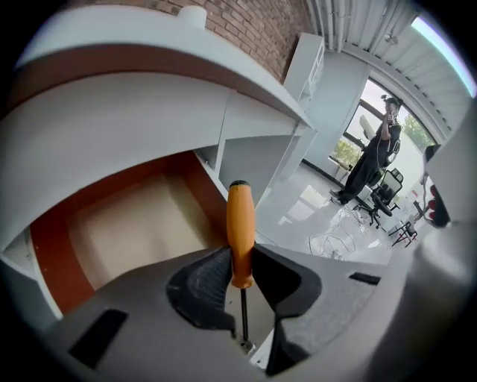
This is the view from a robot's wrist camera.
Q1. would the orange handle be more than 4 cm across
A1. no

Q2. How far is the orange handle from where the picture was taken?
A2. 10.1 cm

